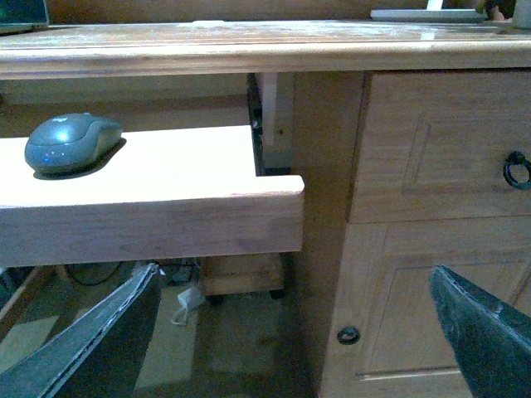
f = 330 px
(1) In which lateral direction, left or right, does the dark handle at 515,157 sit relative to the gripper? Format: JSON
Solution: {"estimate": "right"}
(2) How far forward along the approach axis does the close wooden board at 284,46 sit relative to the gripper's fingertips (millimeters)? Roughly is fine. Format: JSON
Solution: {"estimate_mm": 280}
(3) Give the up/down error between the gripper's forward axis and the close wooden board at 284,46, measured in the wrist camera view. Use millimeters. Roughly is fine. Format: JSON Use signs: + is up.
Solution: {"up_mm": 42}
(4) What distance is the dark handle at 515,157 from the camera at (millimeters)? Roughly is fine. Format: JSON
Solution: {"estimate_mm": 405}
